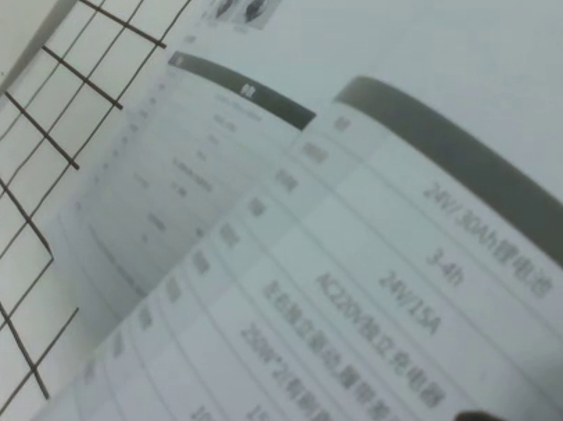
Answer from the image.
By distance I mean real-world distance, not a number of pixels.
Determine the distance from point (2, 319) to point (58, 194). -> ~8.0 centimetres
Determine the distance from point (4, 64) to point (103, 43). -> ~11.4 centimetres
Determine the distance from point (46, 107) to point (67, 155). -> ~7.3 centimetres
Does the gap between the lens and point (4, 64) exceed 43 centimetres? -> yes
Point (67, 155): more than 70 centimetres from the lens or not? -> no
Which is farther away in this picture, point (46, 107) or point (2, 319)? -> point (46, 107)
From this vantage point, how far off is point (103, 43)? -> ~55.9 centimetres
